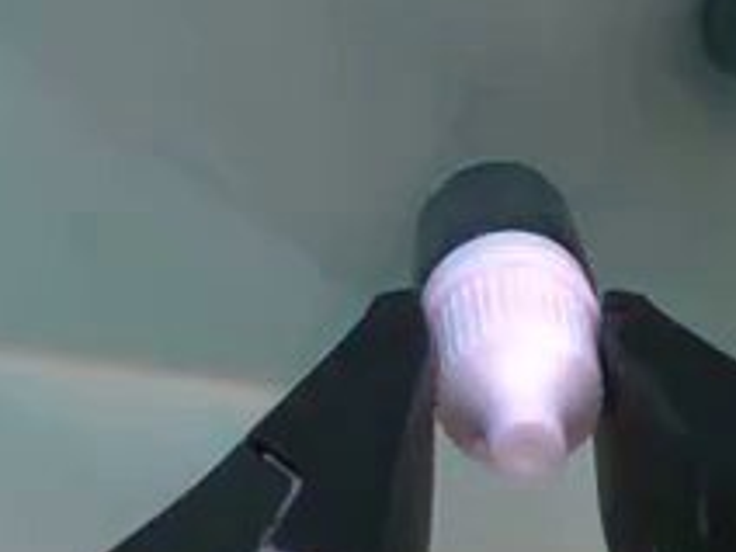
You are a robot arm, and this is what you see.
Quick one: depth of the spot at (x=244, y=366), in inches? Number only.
5.8
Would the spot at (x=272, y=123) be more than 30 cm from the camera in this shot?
no
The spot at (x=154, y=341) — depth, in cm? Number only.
14.9
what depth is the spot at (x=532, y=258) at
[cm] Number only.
10.8
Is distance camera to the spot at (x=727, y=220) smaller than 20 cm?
yes
